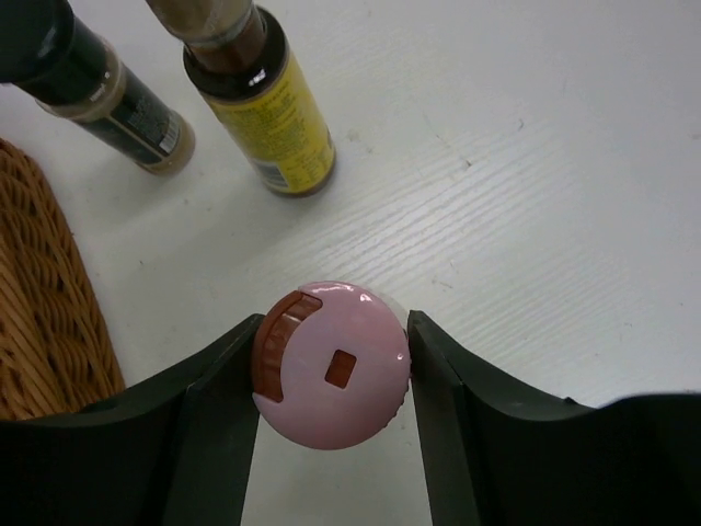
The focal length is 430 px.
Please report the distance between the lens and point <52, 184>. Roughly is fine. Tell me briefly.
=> The distance between the lens and point <52, 184> is 10 in.
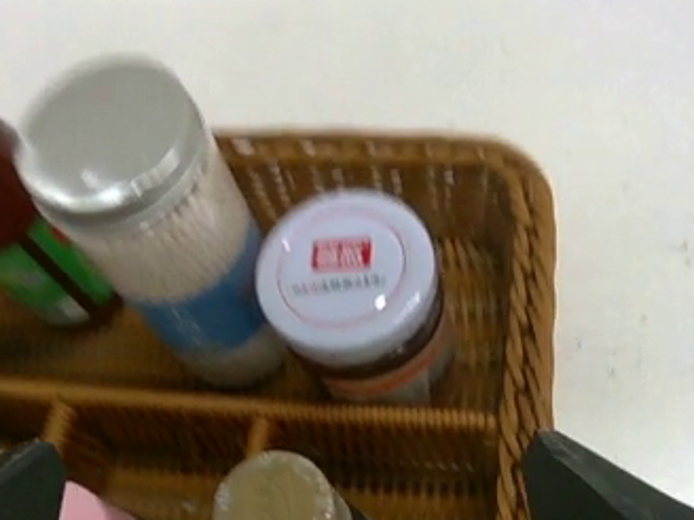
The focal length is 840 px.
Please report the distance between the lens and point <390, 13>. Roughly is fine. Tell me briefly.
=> The distance between the lens and point <390, 13> is 19 in.
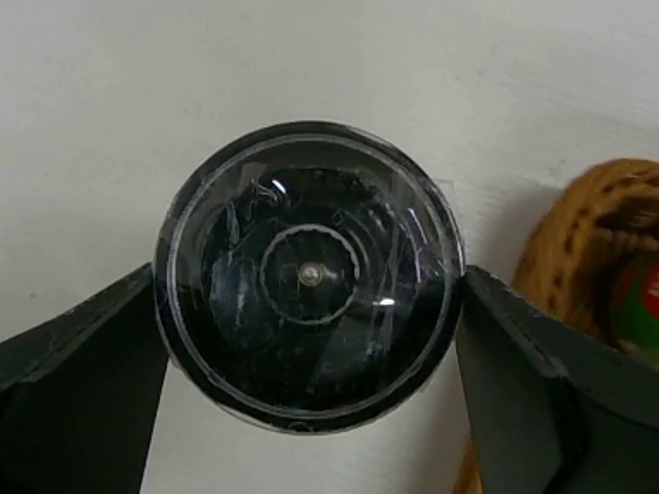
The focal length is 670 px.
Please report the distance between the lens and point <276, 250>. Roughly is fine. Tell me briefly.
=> The distance between the lens and point <276, 250> is 5 in.
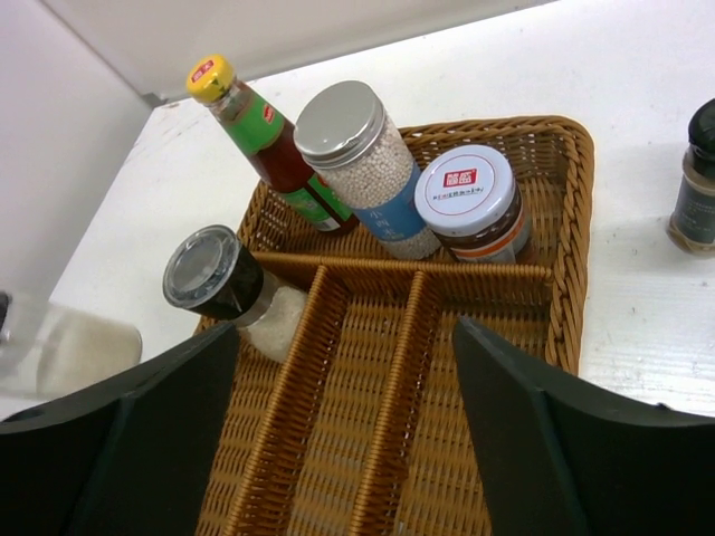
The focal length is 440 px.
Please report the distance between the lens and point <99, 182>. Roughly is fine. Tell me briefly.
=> The distance between the lens and point <99, 182> is 30 in.
